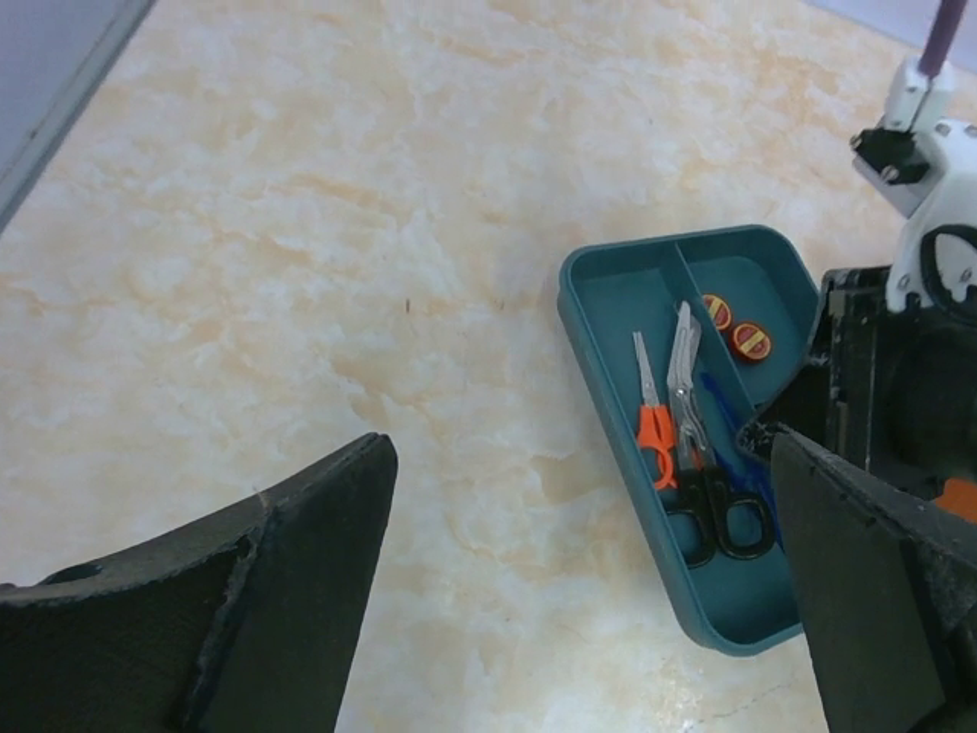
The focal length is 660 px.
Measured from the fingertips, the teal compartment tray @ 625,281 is 10 inches away.
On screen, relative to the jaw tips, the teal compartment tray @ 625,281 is higher.
